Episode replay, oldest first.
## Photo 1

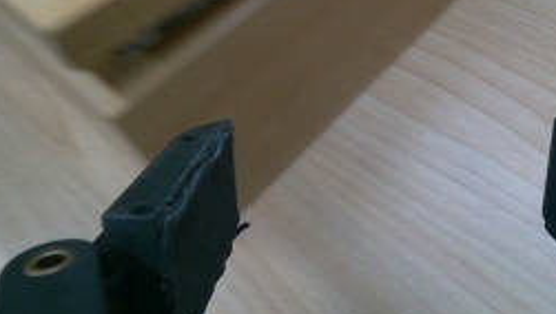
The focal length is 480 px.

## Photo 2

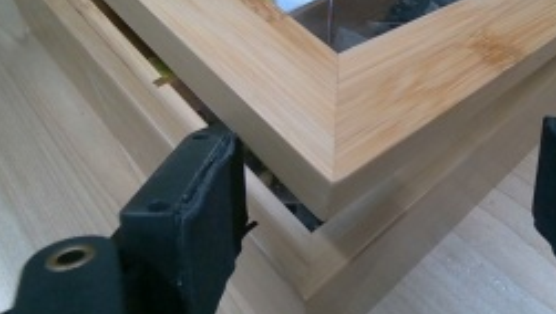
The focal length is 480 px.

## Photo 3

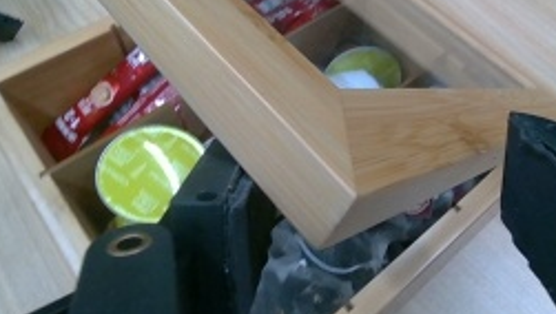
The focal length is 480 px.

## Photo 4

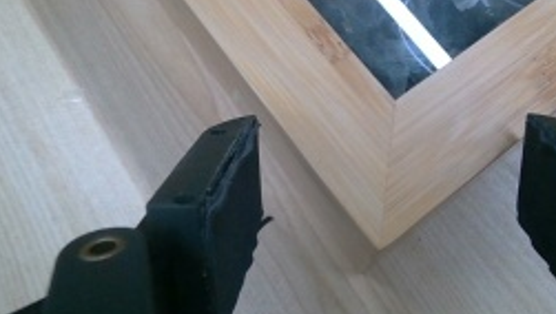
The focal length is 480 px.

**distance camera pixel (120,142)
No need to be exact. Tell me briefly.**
It's about 20 cm away.

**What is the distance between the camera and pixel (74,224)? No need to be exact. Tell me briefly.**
20 cm or so.

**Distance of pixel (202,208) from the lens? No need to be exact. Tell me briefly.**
7 cm.

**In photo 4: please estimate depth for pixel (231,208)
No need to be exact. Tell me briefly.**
It's 8 cm away.

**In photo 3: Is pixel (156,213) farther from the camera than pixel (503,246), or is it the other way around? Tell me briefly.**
pixel (503,246)

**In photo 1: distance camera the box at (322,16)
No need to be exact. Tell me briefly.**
Maybe 14 cm.

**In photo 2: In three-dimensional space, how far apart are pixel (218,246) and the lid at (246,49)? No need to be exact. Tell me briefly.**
Straight line: 4 cm.

